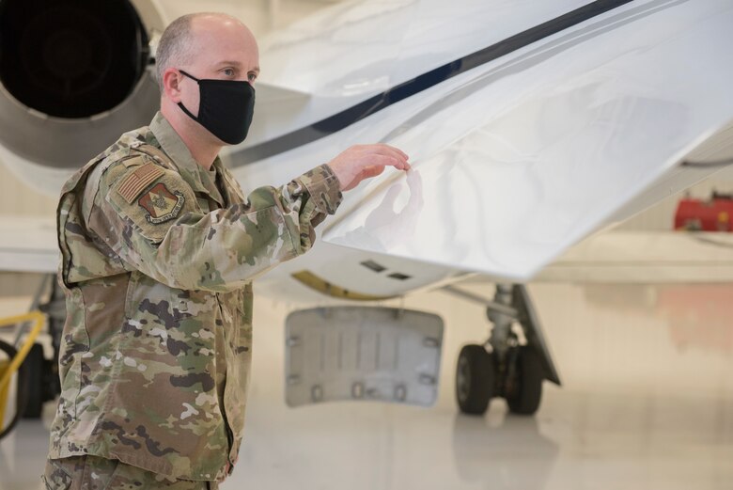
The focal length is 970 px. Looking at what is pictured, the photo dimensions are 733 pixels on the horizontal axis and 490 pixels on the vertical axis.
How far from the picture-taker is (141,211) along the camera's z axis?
2199mm

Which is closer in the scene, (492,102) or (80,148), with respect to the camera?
(492,102)

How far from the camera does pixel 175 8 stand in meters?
6.31

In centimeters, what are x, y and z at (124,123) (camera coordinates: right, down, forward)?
(-138, -69, 554)

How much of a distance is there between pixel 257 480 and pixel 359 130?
7.56ft

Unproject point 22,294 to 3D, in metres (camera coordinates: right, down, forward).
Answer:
(-5.33, 0.77, 15.06)

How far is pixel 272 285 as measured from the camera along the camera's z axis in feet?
18.5

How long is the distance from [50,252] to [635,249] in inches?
174

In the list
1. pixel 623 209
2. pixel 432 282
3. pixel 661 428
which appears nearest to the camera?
pixel 623 209

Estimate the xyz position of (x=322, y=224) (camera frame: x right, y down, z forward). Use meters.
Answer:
(-0.18, -0.09, 4.02)

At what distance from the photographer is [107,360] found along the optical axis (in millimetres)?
2359

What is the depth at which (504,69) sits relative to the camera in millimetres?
3449

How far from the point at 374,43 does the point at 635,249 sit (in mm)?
4091

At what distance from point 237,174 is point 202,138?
277cm

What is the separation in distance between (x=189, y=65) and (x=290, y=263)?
256 centimetres

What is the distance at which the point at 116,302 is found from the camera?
7.88ft

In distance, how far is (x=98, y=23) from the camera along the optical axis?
5668 millimetres

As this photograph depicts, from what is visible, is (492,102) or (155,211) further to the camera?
(492,102)

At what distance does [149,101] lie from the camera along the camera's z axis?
5.51 m

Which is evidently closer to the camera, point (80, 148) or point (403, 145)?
point (403, 145)

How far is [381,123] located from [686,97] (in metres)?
1.69

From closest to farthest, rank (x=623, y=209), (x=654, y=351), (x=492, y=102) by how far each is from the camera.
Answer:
(x=623, y=209) → (x=492, y=102) → (x=654, y=351)

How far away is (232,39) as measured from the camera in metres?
2.47
